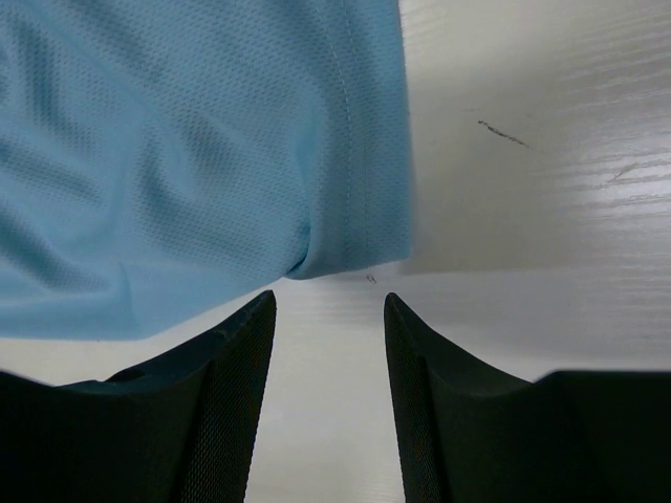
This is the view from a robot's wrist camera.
1. From the camera's point of view, which is nearer: the spot at pixel (366, 80) or the spot at pixel (244, 166)?
The spot at pixel (366, 80) is in front.
2. How far off is the spot at pixel (11, 349) from whoever took this picture?
The spot at pixel (11, 349) sits about 10.3 inches away.
3. At what distance from the camera does the spot at pixel (597, 221) appear?
Looks like 5.1 inches.
4. I want to know how far the spot at pixel (307, 344) is from the camera.
Maybe 7.5 inches.
5. depth from camera for the spot at pixel (186, 110)
About 5.3 inches from the camera.
6. How far away from the viewer does the spot at pixel (390, 91) sit?
About 4.8 inches from the camera.
